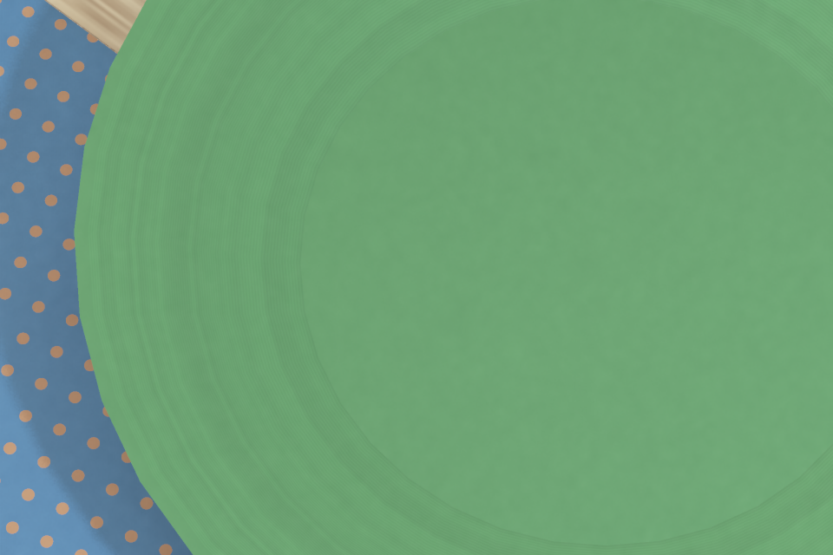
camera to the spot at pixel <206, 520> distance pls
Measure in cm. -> That's 78.4 centimetres.
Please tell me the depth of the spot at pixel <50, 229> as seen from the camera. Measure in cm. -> Close to 83.3 centimetres.
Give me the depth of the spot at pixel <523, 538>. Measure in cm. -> It's roughly 80.1 centimetres from the lens.
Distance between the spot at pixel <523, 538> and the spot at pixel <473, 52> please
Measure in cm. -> Roughly 11.9 centimetres.
